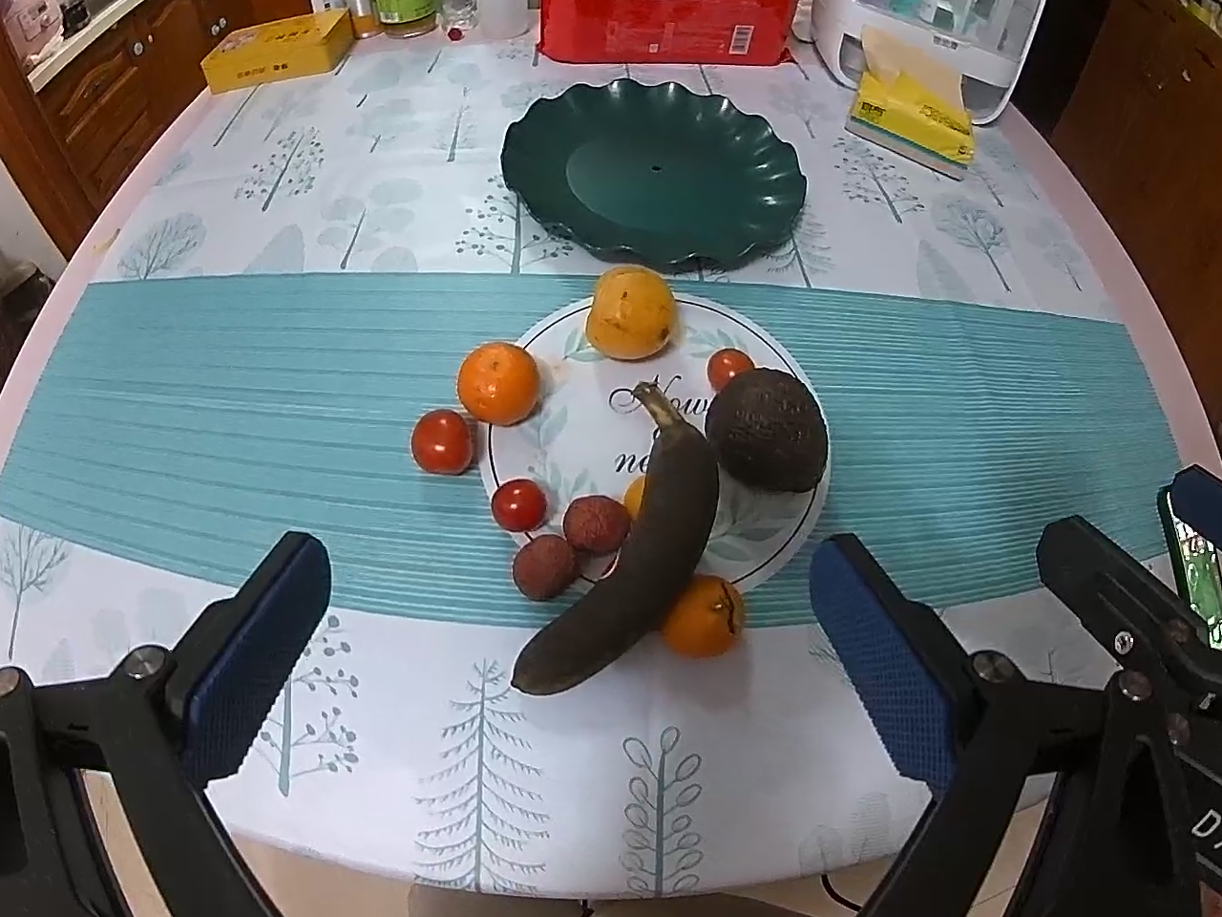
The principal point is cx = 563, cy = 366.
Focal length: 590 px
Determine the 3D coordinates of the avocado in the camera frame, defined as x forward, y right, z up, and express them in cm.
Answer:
(27.5, 10.1, -2.7)
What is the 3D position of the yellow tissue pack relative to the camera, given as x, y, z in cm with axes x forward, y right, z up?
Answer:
(46.4, 34.2, 25.6)
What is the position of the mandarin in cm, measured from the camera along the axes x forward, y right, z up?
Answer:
(30.9, -3.5, -0.4)
